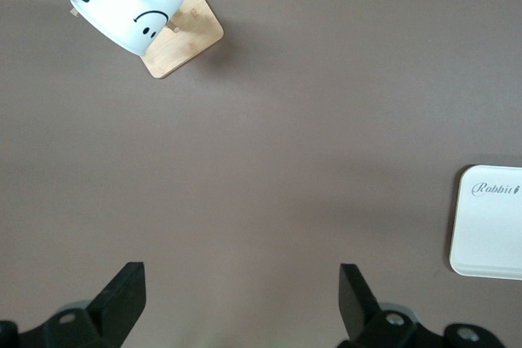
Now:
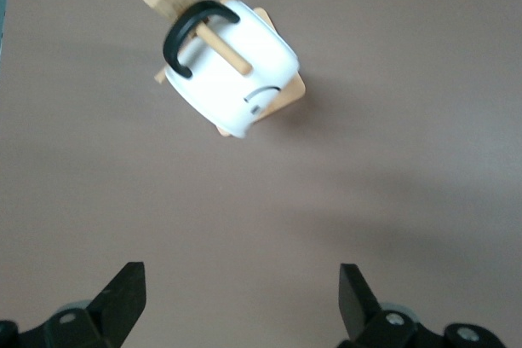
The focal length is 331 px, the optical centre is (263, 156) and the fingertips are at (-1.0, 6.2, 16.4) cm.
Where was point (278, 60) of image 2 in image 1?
out of view
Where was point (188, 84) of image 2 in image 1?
[89, 7]
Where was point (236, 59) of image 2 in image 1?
out of view
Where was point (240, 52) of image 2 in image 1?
out of view
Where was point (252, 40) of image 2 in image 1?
out of view
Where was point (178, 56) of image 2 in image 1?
out of view
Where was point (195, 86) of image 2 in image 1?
[95, 8]
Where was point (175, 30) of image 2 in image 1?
out of view
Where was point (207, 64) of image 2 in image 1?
out of view
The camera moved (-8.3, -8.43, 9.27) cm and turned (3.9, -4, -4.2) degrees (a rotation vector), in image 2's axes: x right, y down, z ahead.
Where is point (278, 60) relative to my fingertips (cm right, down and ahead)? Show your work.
In image 1: out of view, so can't triangulate
Depth by eye ~ 26.8 cm
Right of the camera = (x - centre x) * depth / focal length = (278 - 263) * 26.8 / 331 = 1.2 cm
Down from the camera = (y - centre y) * depth / focal length = (60 - 156) * 26.8 / 331 = -7.8 cm
Offset = (right, down, depth) - fingertips = (1.2, -7.8, 26.8) - (-1.0, 6.2, 16.4) = (2.2, -14.0, 10.4) cm
Would the fingertips close on that exact spot? no
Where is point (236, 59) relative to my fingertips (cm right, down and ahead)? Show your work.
In image 1: out of view, so can't triangulate
Depth by eye ~ 22.8 cm
Right of the camera = (x - centre x) * depth / focal length = (236 - 263) * 22.8 / 331 = -1.9 cm
Down from the camera = (y - centre y) * depth / focal length = (59 - 156) * 22.8 / 331 = -6.7 cm
Offset = (right, down, depth) - fingertips = (-1.9, -6.7, 22.8) - (-1.0, 6.2, 16.4) = (-0.9, -12.9, 6.4) cm
Would the fingertips close on that exact spot? no
